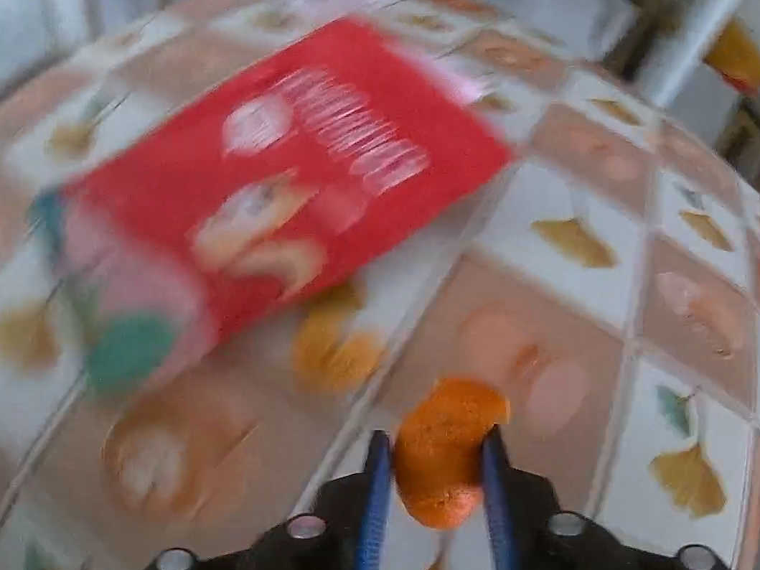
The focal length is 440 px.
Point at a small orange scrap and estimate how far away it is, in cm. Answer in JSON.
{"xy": [442, 433], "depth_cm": 11.2}
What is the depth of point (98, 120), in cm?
18.6
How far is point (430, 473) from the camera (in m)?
0.109
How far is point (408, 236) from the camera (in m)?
0.194
